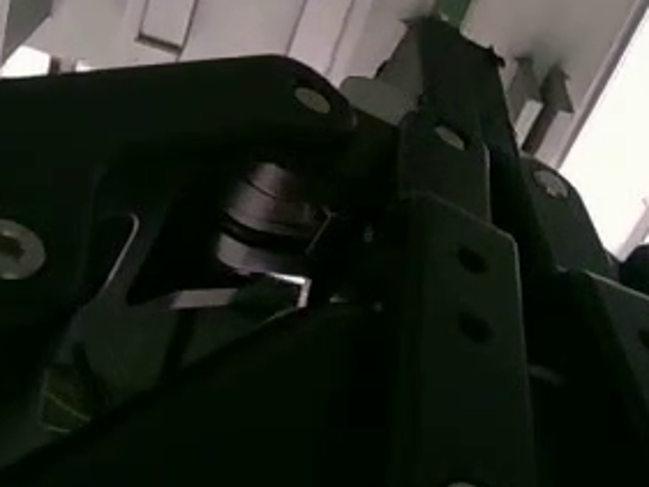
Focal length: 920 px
| point (269, 241)/point (613, 24) closer to camera | point (269, 241) |
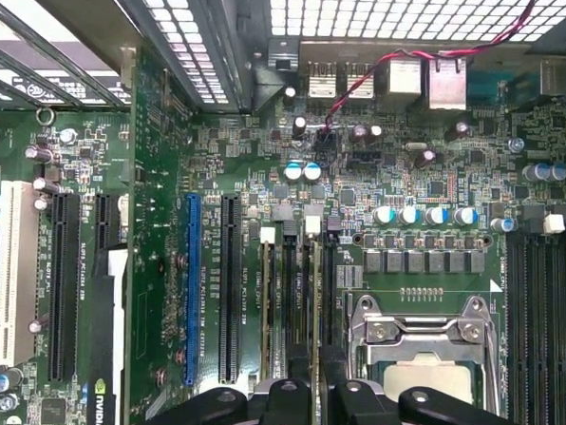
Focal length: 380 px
| point (236, 41)/point (559, 269) closer to camera | point (236, 41) |
